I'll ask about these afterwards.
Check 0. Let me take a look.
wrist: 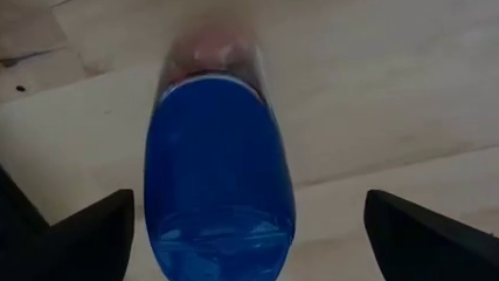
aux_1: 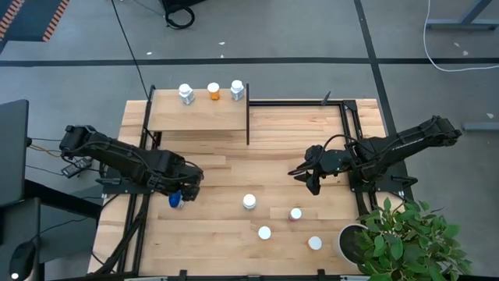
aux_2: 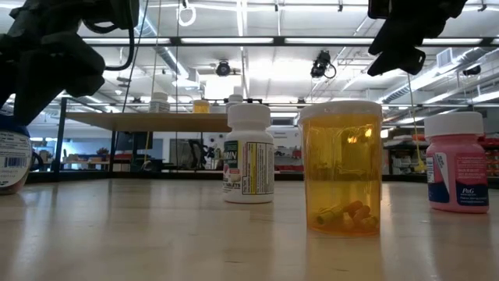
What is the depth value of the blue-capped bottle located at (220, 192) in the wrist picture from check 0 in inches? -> 3.5
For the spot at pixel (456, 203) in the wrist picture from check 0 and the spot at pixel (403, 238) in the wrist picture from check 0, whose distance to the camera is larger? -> spot at pixel (456, 203) in the wrist picture from check 0
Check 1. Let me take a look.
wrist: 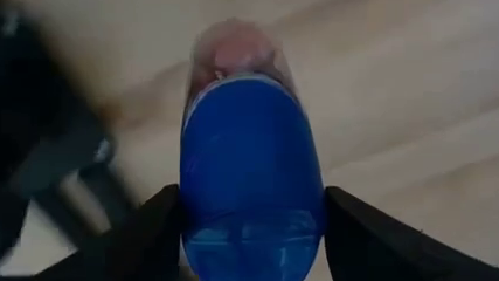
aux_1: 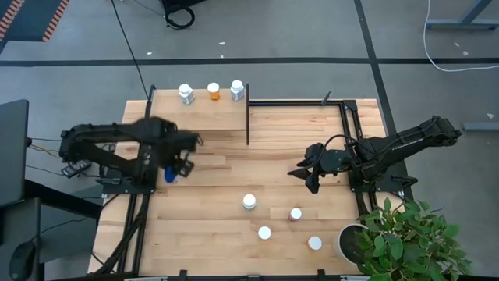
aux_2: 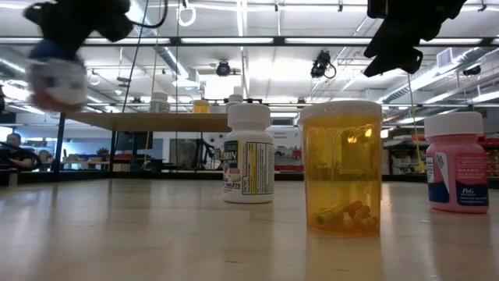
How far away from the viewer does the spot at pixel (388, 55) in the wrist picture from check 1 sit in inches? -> 11.3
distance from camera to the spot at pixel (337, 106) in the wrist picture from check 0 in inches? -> 7.1
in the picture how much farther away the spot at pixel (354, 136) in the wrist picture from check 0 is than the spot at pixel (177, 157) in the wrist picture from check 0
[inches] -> 3.9
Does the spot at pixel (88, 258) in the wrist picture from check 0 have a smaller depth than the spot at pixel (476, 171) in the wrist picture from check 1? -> Yes
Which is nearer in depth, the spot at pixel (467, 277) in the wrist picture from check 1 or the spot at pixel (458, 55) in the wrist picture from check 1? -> spot at pixel (467, 277) in the wrist picture from check 1
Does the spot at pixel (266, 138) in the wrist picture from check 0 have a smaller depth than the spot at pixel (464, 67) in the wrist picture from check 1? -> Yes
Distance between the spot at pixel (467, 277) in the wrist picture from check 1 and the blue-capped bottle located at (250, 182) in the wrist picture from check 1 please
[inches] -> 1.9
